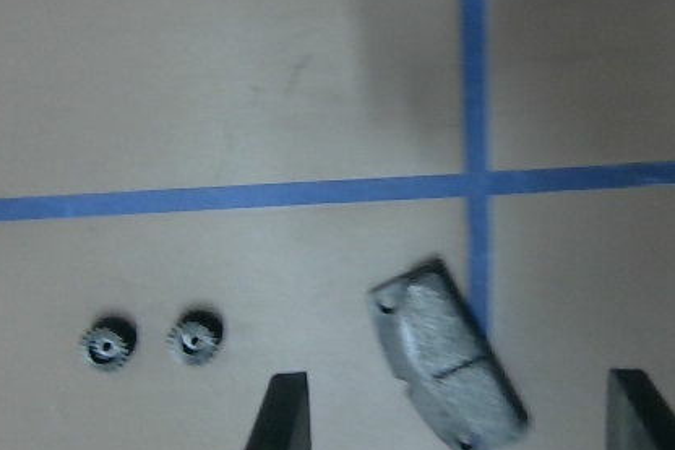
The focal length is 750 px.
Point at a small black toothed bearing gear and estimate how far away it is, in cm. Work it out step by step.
Position in the image: (107, 343)
Endpoints: (92, 326), (127, 360)
Size in the image = sqrt((127 - 92)^2 + (360 - 326)^2) = 49 px
True size ≈ 2.1 cm
Distance from the camera = focal length * true size / size in the image = 750 * 2.1 / 49 = 32.1 cm
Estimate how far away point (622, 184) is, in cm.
30.4
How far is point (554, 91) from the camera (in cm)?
29.7
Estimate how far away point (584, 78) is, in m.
0.295
